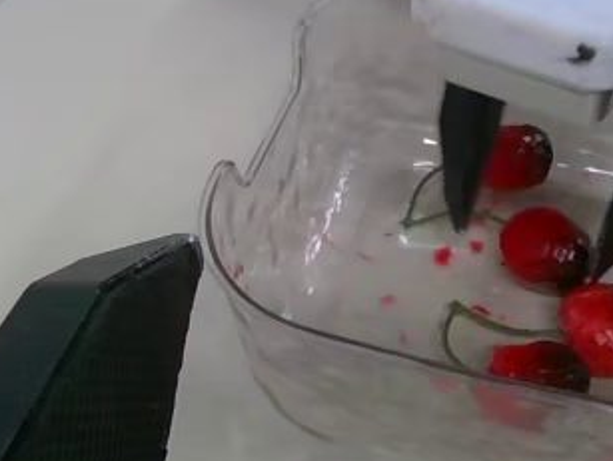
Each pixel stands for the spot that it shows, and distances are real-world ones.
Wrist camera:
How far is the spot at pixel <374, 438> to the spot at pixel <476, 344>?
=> Taking depth into account, the spot at pixel <374, 438> and the spot at pixel <476, 344> are 4.5 cm apart.
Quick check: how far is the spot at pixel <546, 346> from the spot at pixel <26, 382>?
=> Measured point to point, the spot at pixel <546, 346> and the spot at pixel <26, 382> are 20.0 cm apart.
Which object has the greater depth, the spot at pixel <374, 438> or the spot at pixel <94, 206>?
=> In this photo, of the spot at pixel <374, 438> and the spot at pixel <94, 206>, the more distant one is the spot at pixel <94, 206>.
